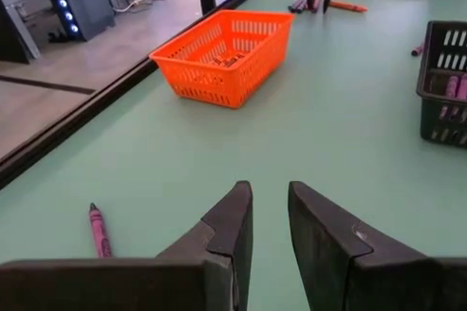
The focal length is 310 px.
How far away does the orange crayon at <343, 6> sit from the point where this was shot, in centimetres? Its depth is about 56.2 centimetres.
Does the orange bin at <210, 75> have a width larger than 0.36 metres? No.
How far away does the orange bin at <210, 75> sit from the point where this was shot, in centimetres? 33.0 centimetres from the camera.
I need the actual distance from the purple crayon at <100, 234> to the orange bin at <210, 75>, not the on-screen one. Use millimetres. It comes to 187 millimetres.
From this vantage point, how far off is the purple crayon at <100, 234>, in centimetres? Approximately 23.9 centimetres.
